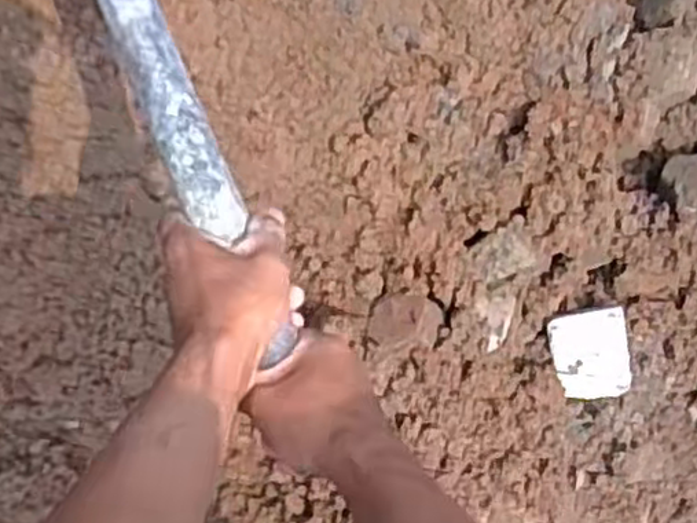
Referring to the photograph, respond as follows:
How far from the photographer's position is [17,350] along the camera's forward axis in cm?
118.8

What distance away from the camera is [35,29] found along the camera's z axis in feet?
3.267

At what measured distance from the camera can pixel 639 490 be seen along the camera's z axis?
1.106m

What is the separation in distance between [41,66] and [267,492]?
0.537m

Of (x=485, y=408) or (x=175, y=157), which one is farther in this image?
(x=485, y=408)

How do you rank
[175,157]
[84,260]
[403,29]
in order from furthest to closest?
[84,260] → [403,29] → [175,157]

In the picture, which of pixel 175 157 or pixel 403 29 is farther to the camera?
pixel 403 29

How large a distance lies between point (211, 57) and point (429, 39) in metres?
0.230

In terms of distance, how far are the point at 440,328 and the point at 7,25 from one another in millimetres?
526

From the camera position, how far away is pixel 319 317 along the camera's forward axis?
1.127 meters

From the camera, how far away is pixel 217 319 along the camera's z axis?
0.571 meters

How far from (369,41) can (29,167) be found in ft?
1.324

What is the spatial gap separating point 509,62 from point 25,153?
54.5cm

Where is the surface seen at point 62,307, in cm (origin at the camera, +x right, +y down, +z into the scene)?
(-32.8, 5.8, 117.1)

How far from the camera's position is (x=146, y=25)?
679 millimetres

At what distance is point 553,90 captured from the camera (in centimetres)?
104.1

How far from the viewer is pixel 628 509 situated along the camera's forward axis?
1107 millimetres

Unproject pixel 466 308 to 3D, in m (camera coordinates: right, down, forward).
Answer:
(0.138, 0.055, 1.044)

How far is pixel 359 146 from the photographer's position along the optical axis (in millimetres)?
1056

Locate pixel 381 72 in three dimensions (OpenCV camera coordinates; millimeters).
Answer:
(42, -210, 1047)

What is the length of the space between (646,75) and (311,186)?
42.3 centimetres

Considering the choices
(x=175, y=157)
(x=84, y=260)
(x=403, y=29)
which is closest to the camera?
(x=175, y=157)
